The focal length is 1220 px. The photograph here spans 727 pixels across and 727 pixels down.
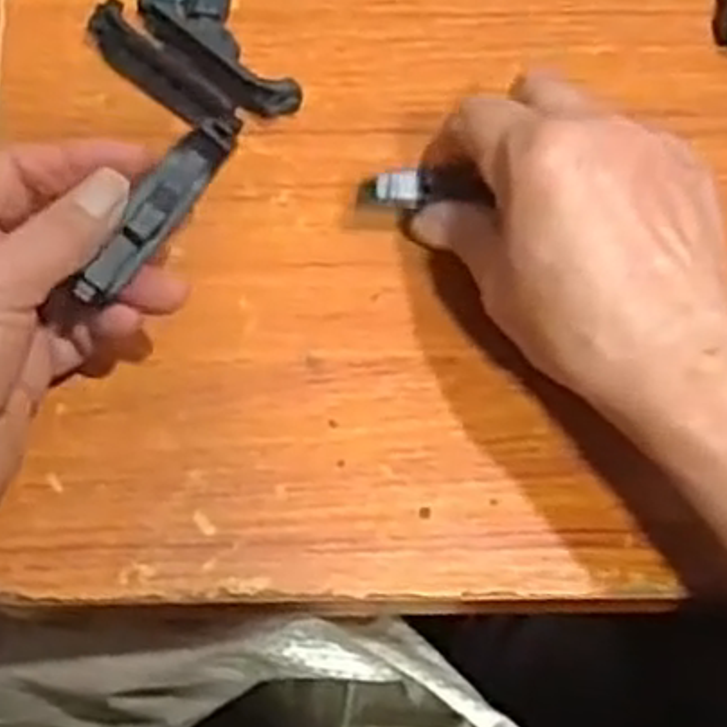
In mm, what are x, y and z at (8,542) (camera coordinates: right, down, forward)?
(-120, 61, 401)

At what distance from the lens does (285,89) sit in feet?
1.54

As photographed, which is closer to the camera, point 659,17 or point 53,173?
point 53,173

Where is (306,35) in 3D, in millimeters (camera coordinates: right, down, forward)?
(-24, -133, 493)

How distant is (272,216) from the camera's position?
1.507ft

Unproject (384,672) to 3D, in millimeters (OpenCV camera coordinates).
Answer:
(7, 120, 482)

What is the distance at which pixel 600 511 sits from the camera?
434 millimetres

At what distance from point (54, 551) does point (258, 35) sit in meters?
0.22

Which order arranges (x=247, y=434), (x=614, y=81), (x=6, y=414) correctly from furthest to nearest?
(x=614, y=81), (x=247, y=434), (x=6, y=414)

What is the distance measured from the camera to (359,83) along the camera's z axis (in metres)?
0.49

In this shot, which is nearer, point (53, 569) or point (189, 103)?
point (53, 569)

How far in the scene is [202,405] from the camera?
1.408 feet

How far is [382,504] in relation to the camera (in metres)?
0.42

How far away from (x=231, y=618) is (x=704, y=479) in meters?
0.20

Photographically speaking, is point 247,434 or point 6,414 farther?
point 247,434

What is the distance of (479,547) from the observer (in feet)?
1.39

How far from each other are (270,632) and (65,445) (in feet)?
0.40

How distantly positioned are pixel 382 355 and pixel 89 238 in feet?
0.40

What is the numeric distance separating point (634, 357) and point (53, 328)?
187 mm

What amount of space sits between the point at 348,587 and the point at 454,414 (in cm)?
7.2

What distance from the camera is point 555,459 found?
0.44m

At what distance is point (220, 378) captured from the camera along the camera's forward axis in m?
0.43

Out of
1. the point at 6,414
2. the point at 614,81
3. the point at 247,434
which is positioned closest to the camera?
the point at 6,414
